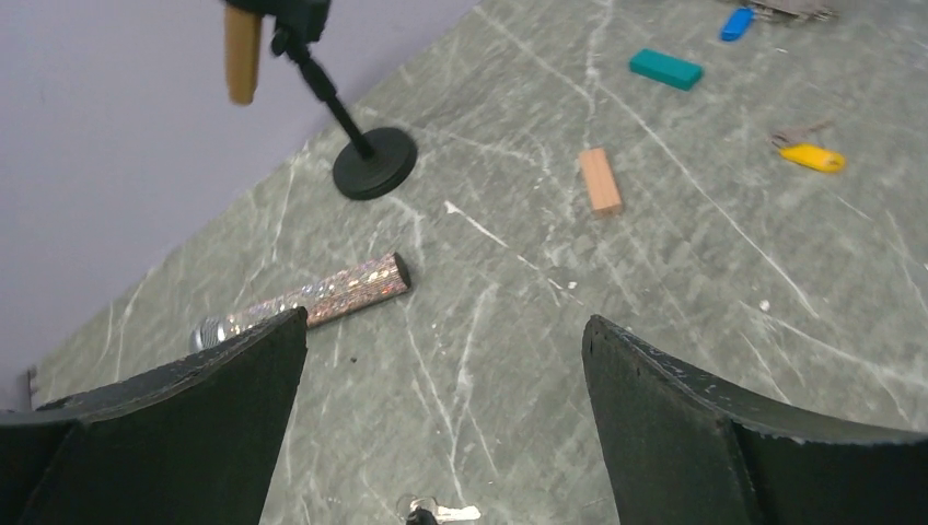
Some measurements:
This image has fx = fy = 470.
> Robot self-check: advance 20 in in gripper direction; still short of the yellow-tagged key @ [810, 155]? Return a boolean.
False
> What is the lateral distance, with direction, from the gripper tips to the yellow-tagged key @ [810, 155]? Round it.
Right: 12 in
